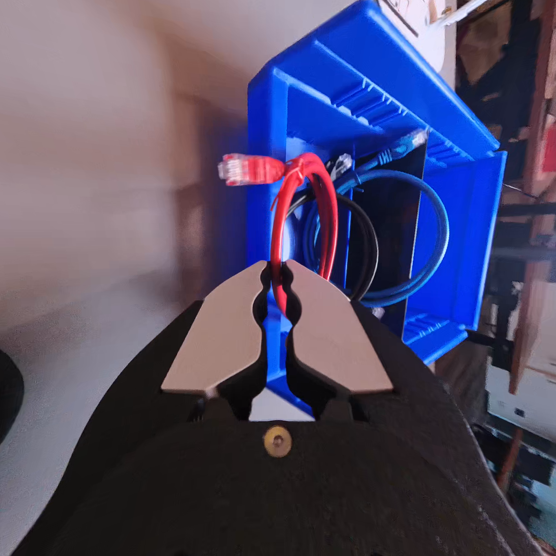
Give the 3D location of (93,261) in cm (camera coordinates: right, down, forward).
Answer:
(-11.1, -1.0, 14.0)

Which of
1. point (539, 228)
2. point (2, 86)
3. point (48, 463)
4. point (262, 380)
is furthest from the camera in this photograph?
point (539, 228)

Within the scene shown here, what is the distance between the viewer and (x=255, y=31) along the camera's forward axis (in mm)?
177

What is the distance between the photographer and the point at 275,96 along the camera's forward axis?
13.7 cm

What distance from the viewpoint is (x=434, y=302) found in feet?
1.072

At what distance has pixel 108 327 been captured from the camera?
0.150 meters

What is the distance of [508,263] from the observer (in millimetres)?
1576

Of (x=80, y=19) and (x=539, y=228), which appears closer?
(x=80, y=19)

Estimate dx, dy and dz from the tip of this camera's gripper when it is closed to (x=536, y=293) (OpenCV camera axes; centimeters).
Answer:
(155.9, 10.4, 126.3)

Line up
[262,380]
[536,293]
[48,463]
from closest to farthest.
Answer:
[262,380] → [48,463] → [536,293]

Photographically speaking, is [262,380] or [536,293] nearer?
[262,380]

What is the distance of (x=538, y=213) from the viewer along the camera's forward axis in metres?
1.018

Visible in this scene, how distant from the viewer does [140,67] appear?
0.139m

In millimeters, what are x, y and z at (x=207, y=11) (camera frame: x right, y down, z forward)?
(-47, -178, 155)

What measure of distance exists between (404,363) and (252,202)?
12.6cm

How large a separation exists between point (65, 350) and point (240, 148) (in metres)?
0.181

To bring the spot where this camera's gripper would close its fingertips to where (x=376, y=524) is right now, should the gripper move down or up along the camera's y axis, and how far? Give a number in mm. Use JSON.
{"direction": "down", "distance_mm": 50}

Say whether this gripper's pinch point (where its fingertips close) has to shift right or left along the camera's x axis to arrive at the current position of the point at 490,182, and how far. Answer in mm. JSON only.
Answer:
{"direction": "right", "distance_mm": 249}

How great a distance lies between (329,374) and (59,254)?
0.157 metres

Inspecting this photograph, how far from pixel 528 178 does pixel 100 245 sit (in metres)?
1.661

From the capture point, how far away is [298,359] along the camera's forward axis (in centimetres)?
7.2

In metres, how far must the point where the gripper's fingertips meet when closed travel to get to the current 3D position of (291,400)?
0.089

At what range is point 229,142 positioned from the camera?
0.178 m

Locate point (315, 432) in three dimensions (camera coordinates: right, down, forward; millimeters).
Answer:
(8, 34, 51)

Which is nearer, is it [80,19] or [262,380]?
[262,380]

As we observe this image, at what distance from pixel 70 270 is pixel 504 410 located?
22.309ft

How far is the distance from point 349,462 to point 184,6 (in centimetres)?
24.2
